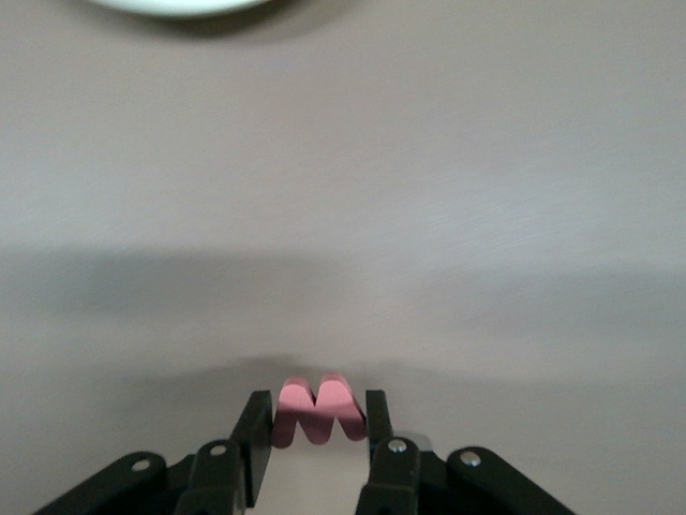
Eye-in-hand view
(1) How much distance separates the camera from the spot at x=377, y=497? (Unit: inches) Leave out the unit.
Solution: 3.5
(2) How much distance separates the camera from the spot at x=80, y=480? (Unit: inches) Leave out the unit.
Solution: 7.8
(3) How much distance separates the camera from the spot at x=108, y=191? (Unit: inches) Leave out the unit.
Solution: 7.8
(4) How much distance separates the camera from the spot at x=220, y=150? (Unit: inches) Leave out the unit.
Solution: 7.9
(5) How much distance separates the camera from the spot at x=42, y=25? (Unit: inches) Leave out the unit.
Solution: 7.8
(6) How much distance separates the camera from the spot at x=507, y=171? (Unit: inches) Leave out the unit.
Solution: 8.2
